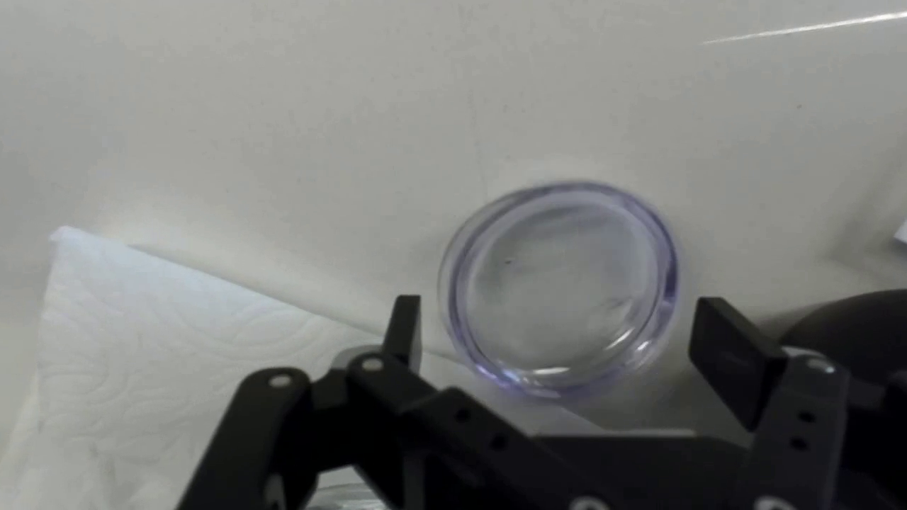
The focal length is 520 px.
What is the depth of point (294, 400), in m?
0.102
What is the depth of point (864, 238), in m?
0.179
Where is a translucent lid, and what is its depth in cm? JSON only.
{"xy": [558, 282], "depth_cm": 18.3}
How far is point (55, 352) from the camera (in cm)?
17.7
